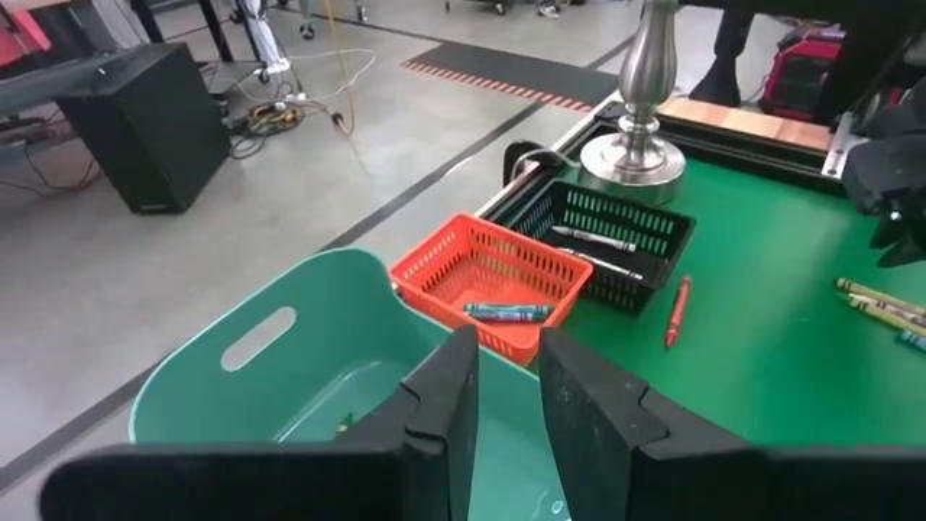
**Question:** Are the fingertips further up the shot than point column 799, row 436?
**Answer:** Yes.

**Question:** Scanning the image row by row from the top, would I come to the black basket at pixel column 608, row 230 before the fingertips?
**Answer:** Yes.

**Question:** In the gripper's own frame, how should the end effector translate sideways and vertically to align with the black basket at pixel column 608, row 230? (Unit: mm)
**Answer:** The gripper should go 142 mm right and 84 mm down.

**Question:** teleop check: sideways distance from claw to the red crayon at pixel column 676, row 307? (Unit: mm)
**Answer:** Looks like 183 mm right.

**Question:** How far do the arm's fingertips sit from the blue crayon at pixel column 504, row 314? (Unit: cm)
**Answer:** 33 cm, roughly.

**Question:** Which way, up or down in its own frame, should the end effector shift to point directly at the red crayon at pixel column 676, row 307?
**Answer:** In the gripper's own frame, pointing straight at the red crayon at pixel column 676, row 307 requires the gripper to move down.

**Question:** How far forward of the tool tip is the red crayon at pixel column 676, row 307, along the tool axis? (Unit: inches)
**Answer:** It's 12 in.

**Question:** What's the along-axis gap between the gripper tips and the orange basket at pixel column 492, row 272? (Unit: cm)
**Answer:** About 36 cm.

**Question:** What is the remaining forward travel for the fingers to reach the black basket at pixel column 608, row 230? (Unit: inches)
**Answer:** That'd be 16 in.

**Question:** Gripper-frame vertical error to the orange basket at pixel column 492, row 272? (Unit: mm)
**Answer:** It's 118 mm down in the gripper's frame.

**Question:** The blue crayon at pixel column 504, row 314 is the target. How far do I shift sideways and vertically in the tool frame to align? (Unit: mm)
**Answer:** The in-plane displacement from the gripper axis to the blue crayon at pixel column 504, row 314 amounts to 23 mm right and 138 mm down.

